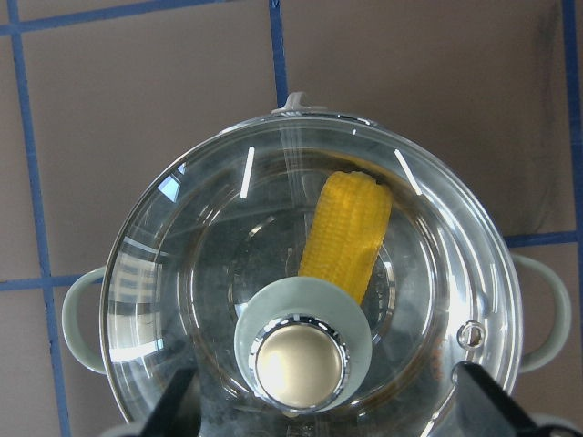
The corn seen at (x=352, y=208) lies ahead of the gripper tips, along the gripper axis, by 0.122 metres.
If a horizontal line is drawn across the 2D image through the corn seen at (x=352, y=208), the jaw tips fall below it.
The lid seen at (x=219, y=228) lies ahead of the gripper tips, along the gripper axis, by 0.146 metres.
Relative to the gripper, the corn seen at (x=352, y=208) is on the right.
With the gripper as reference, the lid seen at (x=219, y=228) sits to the left.
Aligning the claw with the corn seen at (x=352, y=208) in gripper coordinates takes 0.026 metres to the right and 0.054 metres up.
